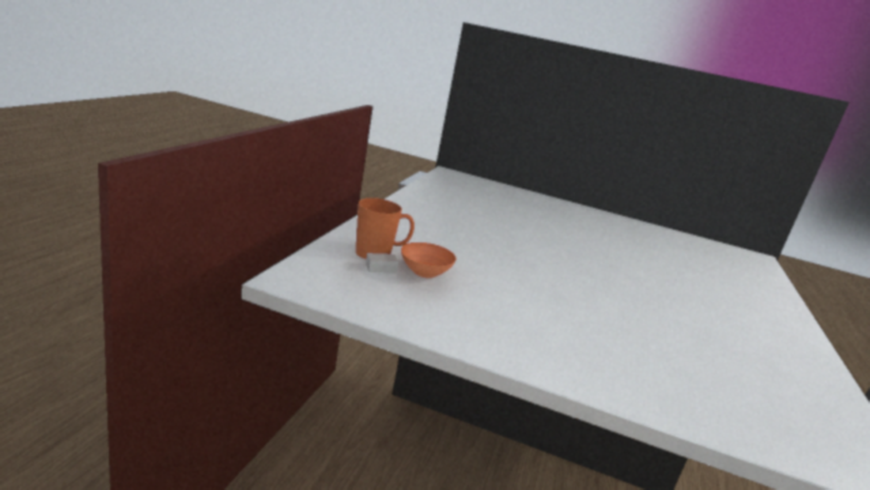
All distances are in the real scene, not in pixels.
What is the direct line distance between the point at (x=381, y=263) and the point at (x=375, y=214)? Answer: 94 mm
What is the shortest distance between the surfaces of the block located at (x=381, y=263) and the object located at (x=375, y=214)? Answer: 14 mm
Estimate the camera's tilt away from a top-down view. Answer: 68 deg
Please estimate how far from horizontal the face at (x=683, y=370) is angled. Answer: 0 deg
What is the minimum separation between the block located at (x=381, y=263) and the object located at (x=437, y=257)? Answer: 10 mm
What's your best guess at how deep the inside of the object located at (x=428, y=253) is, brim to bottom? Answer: 33 mm
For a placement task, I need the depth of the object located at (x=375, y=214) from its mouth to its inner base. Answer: 98 mm
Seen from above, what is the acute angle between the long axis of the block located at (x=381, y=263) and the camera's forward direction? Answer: 68 deg
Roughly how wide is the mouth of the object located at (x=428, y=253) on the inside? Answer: 106 mm
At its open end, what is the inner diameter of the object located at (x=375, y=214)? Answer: 82 mm
